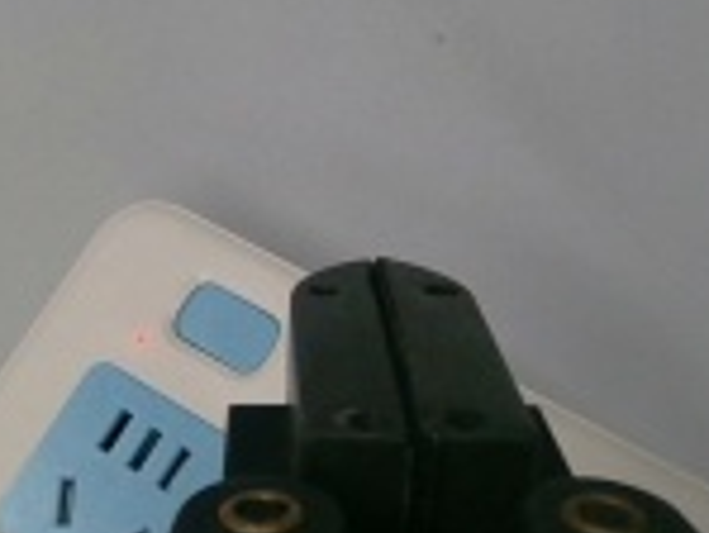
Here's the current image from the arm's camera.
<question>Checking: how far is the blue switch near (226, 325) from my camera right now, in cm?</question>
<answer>I'd say 18 cm.</answer>
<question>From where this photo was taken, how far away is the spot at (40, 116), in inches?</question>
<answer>About 9 in.</answer>
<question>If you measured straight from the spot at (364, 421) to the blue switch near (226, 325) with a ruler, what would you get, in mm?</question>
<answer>The distance is about 104 mm.</answer>
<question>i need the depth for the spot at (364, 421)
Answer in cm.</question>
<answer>I'd estimate 8 cm.</answer>
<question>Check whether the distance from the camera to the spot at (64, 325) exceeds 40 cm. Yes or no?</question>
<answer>No.</answer>
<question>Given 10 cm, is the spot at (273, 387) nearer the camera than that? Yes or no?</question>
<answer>No.</answer>
